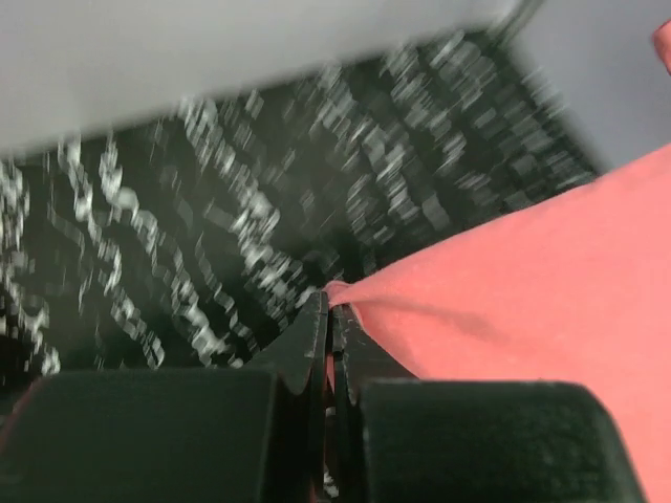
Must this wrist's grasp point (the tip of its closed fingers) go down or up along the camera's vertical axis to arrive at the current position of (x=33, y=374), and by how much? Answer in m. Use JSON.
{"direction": "down", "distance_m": 0.104}

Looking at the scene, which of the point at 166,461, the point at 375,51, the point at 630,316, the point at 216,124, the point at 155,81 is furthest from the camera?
the point at 375,51

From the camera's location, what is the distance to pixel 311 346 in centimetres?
9.6

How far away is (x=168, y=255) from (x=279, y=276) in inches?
5.34

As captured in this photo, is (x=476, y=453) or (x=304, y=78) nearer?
(x=476, y=453)

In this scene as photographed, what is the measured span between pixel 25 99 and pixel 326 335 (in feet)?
1.65

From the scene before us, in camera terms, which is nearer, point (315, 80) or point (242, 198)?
point (242, 198)

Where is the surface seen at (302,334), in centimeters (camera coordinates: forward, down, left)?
(10.4, 2.0, 0.9)

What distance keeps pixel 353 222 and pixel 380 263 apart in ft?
0.22

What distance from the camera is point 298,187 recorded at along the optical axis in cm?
56.3

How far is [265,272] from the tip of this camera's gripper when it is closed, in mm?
372

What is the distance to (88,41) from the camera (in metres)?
0.41

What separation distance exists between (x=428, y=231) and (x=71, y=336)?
0.46 meters

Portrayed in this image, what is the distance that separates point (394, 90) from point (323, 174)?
0.688 feet

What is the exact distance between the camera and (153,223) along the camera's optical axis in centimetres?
50.0

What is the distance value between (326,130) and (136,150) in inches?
10.30

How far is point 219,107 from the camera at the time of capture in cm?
57.8

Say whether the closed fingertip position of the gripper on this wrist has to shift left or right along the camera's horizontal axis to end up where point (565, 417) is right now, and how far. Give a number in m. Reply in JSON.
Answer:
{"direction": "right", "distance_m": 0.020}

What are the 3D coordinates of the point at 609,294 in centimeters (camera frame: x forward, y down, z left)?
(23.3, 2.3, -15.7)

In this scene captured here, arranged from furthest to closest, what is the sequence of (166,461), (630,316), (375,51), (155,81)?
(375,51)
(155,81)
(630,316)
(166,461)

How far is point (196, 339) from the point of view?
465 millimetres

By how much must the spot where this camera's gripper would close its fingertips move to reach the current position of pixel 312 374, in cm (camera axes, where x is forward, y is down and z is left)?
(-6.9, 0.4, 0.3)

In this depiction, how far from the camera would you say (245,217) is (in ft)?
1.74

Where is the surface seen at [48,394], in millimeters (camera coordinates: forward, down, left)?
(34, 12, 24)

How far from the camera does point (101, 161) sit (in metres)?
0.51

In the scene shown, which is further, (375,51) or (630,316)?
(375,51)

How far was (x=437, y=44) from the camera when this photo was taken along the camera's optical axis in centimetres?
72.5
